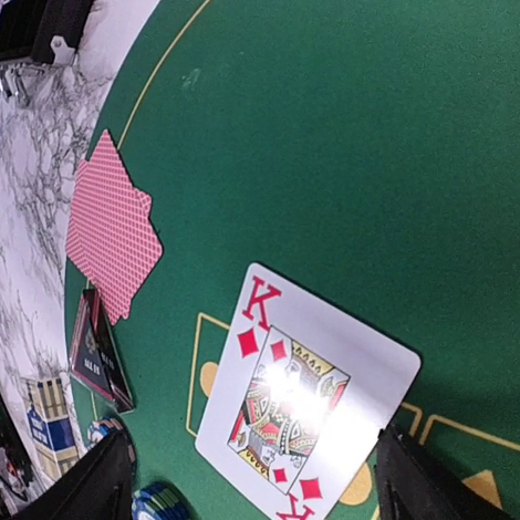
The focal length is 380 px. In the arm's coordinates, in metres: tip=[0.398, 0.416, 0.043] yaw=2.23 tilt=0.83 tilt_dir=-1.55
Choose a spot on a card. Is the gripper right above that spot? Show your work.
Card: at (310, 384)
Going straight down, the gripper lands at: (308, 422)
Offset right in the image ≈ 0.000 m
Offset up in the image ≈ 0.014 m
Image right, in the arm's axes = (cos(yaw), sin(yaw)) = (cos(2.23), sin(2.23)) = (-0.612, 0.790)
Image up, in the arm's axes = (-sin(yaw), cos(yaw)) = (-0.790, -0.612)
Move = offset right × image right + offset up × image up = 0.000 × (-0.612, 0.790) + 0.014 × (-0.790, -0.612) = (-0.011, -0.009) m
Goal = tip + move = (0.398, 0.416) + (-0.011, -0.009) = (0.387, 0.407) m
Distance to move = √((-0.011)² + (-0.009)²) = 0.014 m
Lined up (within 0.02 m)? 0.014 < 0.02, so yes
